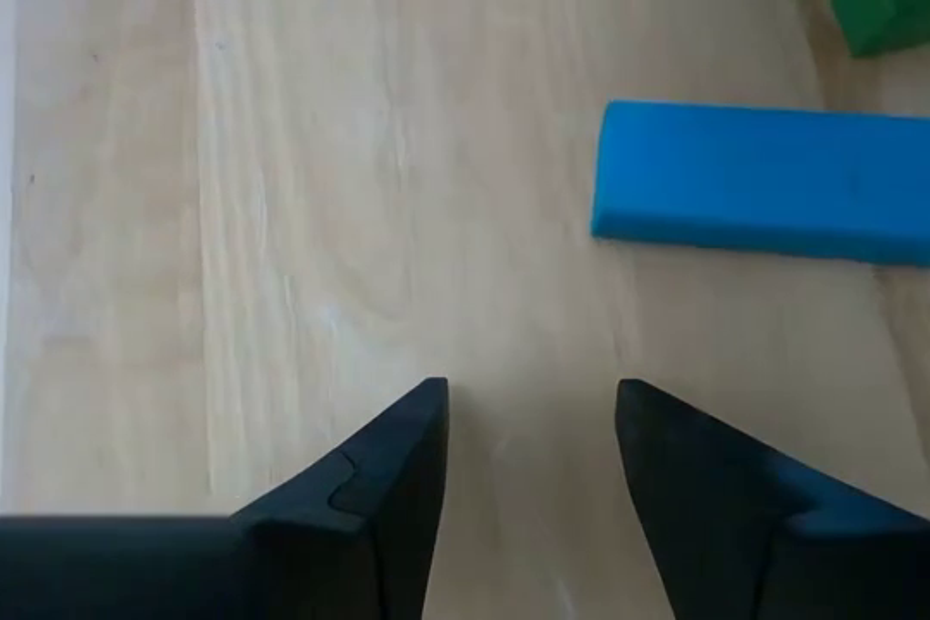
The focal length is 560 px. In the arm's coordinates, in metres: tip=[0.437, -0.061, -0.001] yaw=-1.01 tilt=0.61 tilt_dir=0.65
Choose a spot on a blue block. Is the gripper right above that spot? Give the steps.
Blue block: at (803, 181)
Spot straight below the gripper: (531, 414)
Gap right in the picture: about 0.051 m
Gap up in the picture: about 0.040 m
Picture right, in the arm's axes = (cos(yaw), sin(yaw)) = (cos(-1.01), sin(-1.01)) = (0.532, -0.847)
Picture up, in the arm's axes = (-sin(yaw), cos(yaw)) = (0.847, 0.532)
Move = gap right * picture right + gap up * picture up = 0.051 * (0.532, -0.847) + 0.040 * (0.847, 0.532) = (0.061, -0.022) m
New position = tip + move = (0.437, -0.061) + (0.061, -0.022) = (0.498, -0.083) m
Distance to move = sqrt(0.061^2 + (-0.022)^2) = 0.065 m
Lined up (within 0.02 m)? 0.065 >= 0.02, so no
